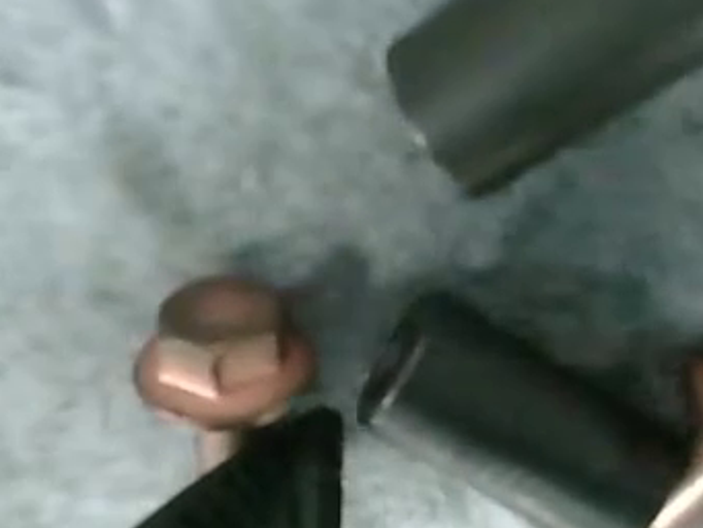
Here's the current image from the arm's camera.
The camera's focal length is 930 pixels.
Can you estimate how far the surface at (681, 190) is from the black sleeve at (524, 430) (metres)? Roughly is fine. approx. 0.03 metres
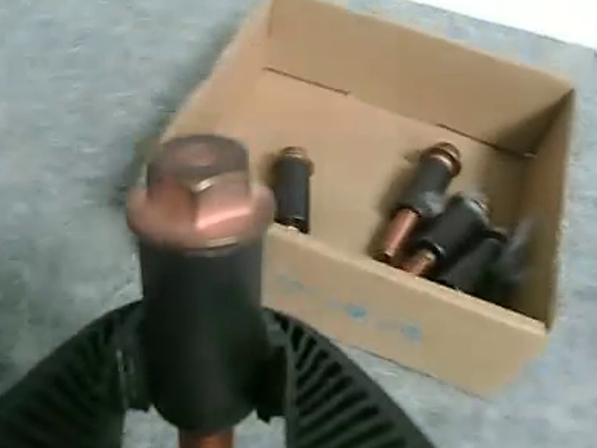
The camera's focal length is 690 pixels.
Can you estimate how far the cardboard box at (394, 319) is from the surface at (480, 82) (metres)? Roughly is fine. approx. 0.15 metres
